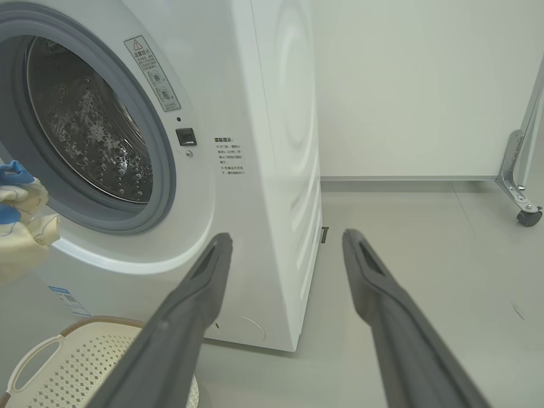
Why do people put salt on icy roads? Salt lowers the freezing point of water, which helps the ice melt.
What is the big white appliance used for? Washing clothes
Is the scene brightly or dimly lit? Fairly bright, even light
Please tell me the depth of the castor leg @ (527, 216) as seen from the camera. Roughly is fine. approximately 725 mm
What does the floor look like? Smooth and pale grey
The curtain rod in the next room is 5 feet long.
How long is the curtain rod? The curtain rod is 5 feet long.
